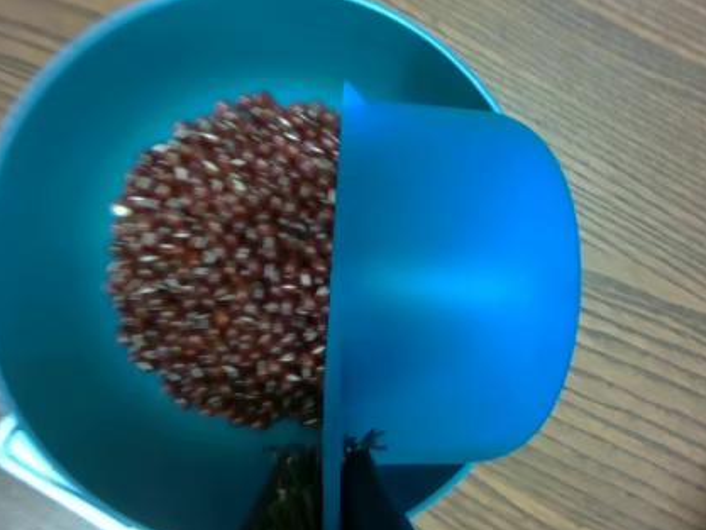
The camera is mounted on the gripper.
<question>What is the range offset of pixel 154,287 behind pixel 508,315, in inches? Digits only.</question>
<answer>4.0</answer>
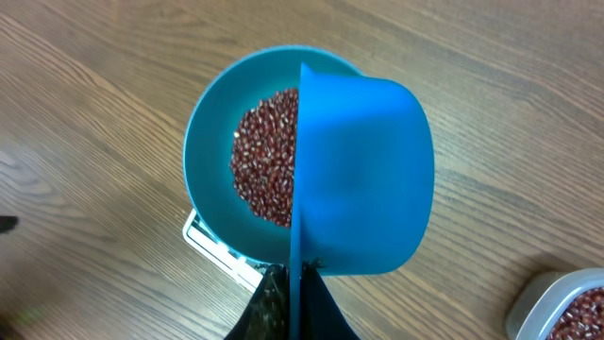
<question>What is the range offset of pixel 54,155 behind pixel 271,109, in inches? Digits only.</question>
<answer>4.4</answer>
